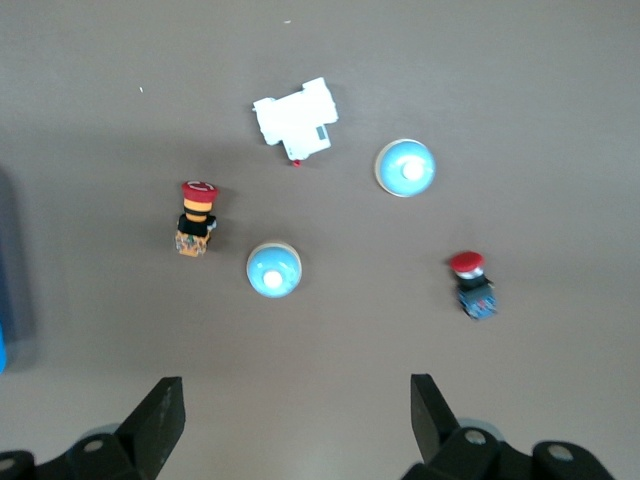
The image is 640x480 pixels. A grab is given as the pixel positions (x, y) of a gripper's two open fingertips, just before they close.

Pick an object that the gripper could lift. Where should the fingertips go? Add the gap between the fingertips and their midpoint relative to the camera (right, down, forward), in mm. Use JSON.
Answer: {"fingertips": [[390, 203], [417, 131]], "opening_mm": 83, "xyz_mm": [92, -82, 435]}

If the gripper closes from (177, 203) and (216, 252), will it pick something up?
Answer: Yes

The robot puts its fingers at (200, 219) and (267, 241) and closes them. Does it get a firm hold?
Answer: No

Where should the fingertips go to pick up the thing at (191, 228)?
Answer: [[173, 211], [227, 223]]

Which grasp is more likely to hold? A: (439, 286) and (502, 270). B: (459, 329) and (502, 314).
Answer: A

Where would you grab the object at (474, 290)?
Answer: [[448, 291], [493, 275]]

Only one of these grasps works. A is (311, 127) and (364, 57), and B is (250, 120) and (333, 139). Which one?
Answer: B

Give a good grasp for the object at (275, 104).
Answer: [[263, 92], [327, 150]]

